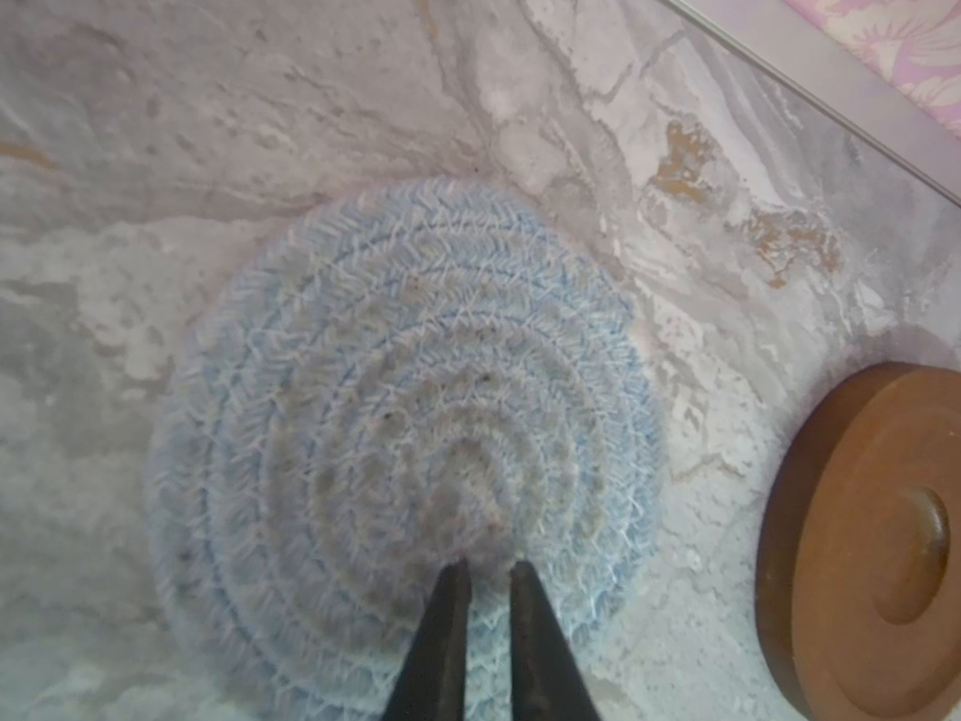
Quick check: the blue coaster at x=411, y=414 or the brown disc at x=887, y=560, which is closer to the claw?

Closer one's the blue coaster.

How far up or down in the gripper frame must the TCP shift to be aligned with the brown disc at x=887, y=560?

The gripper should go 4.2 cm down.

